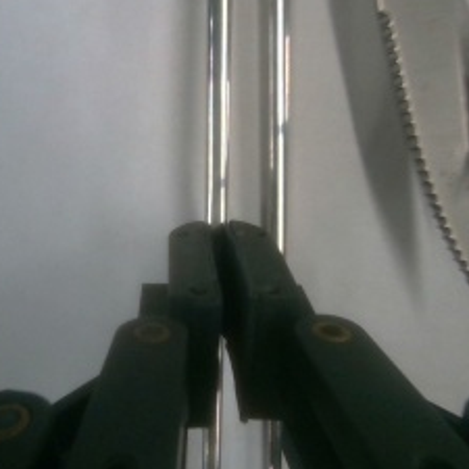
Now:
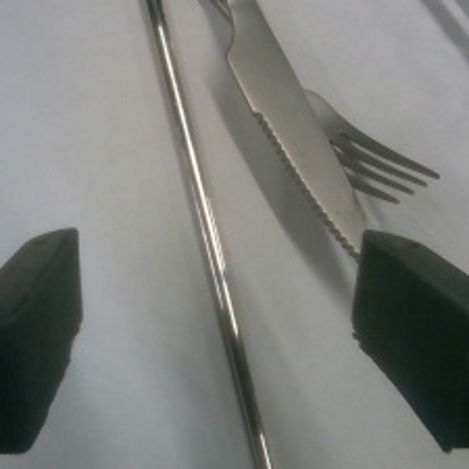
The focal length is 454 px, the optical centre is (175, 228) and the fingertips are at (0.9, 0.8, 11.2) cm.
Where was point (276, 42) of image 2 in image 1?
out of view
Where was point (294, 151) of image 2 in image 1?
[415, 79]
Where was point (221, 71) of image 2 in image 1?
out of view
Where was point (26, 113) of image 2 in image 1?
out of view
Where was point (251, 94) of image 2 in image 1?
out of view
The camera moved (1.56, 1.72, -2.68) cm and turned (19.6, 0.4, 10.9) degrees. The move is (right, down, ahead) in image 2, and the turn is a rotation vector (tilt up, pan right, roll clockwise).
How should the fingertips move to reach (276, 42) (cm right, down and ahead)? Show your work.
Same point in image 1: out of view, so can't triangulate
Depth ~ 16.0 cm
Right of the camera = (x - centre x) * depth / focal length = (276 - 175) * 16.0 / 454 = 3.6 cm
Down from the camera = (y - centre y) * depth / focal length = (42 - 228) * 16.0 / 454 = -6.6 cm
From the fingertips = (right, down, depth) - fingertips = (3.6, -6.6, 16.0) - (0.9, 0.8, 11.2) = (2.7, -7.4, 4.8) cm
Between the fingers? no
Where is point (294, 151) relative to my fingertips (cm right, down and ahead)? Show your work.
Same point in image 1: (415, 79)
Lens distortion: small
With the camera's turn undone = (415, 79) rotated by (-19.6, -0.4, -10.9) degrees = (380, 200)
Shift in x = 380 - 294 = 86 px
Pixels from centre = 380 - 175 = 205 px
Depth = (focal length * move right - pixels from centre * move ahead) / shift = (454 * 1.56 - 205 * (-2.68)) / 86 = (708.24 - (-549.4)) / 86 = 1257.64 / 86 = 14.6 cm
Right of the camera = (x - centre x) * depth / focal length = (294 - 175) * 14.6 / 454 = 3.8 cm
Down from the camera = (y - centre y) * depth / focal length = (151 - 228) * 14.6 / 454 = -2.5 cm
From the fingertips = (right, down, depth) - fingertips = (3.8, -2.5, 14.6) - (0.9, 0.8, 11.2) = (2.9, -3.3, 3.4) cm
Between the fingers? no
